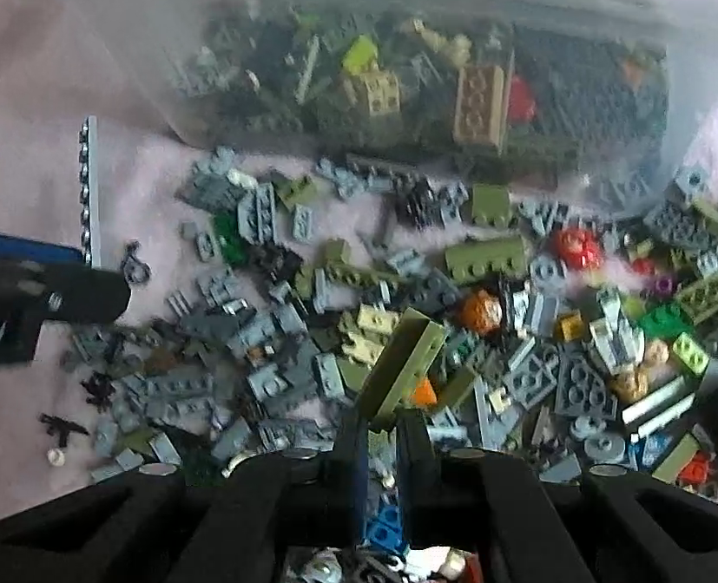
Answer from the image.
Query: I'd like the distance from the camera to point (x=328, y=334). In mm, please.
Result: 266
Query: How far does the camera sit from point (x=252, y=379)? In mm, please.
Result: 259
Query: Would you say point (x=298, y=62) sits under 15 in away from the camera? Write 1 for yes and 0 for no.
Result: 1
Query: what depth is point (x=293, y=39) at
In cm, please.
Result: 21.2
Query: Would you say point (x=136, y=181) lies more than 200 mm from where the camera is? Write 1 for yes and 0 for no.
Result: 1
